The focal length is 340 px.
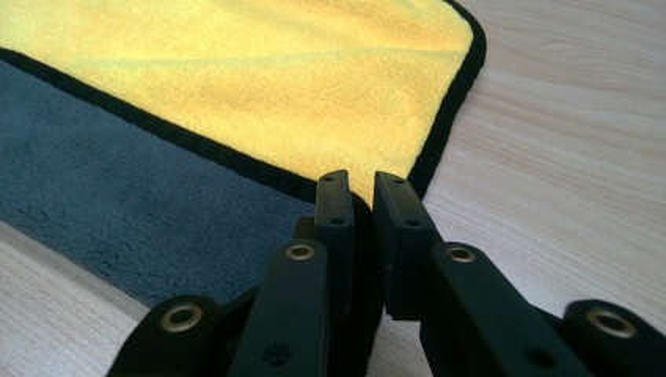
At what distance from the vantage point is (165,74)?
0.550 feet

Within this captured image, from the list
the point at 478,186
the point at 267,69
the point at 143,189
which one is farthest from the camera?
the point at 267,69

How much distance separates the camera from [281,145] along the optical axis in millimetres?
144

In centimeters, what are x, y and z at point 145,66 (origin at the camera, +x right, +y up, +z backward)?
(-9.4, 6.1, -17.1)

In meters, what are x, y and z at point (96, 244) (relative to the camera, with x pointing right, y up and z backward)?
(-0.074, -0.018, -0.107)

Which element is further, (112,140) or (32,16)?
(32,16)

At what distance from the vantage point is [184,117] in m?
0.15

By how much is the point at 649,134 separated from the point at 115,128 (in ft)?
0.83

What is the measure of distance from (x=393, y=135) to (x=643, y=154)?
0.12m

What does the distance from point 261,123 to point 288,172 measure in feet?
0.11

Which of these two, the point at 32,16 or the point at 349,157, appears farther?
the point at 32,16

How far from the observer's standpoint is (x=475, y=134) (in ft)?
0.54

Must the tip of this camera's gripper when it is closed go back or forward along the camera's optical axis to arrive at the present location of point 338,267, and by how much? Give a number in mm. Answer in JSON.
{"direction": "back", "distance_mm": 34}

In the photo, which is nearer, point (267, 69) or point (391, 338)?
point (391, 338)

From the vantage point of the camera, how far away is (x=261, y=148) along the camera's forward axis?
143 mm

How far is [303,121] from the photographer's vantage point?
15.6cm

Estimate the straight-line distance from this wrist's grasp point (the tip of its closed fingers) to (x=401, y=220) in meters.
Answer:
0.04

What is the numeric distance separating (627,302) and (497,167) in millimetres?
69

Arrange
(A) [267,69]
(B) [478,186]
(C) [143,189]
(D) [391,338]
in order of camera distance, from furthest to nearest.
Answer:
(A) [267,69], (B) [478,186], (C) [143,189], (D) [391,338]

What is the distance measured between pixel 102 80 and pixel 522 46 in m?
0.23

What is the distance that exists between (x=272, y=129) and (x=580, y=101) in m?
0.16

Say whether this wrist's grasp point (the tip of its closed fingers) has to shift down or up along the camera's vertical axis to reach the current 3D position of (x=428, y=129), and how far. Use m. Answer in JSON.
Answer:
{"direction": "up", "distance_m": 0.034}

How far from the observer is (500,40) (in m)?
0.20

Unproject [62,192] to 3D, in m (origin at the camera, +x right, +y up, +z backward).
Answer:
(-0.096, -0.002, -0.121)

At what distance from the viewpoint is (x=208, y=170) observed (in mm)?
132

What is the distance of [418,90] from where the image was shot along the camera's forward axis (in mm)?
169

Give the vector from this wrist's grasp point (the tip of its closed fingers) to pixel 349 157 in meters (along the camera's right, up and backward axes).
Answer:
(-0.002, 0.019, -0.029)
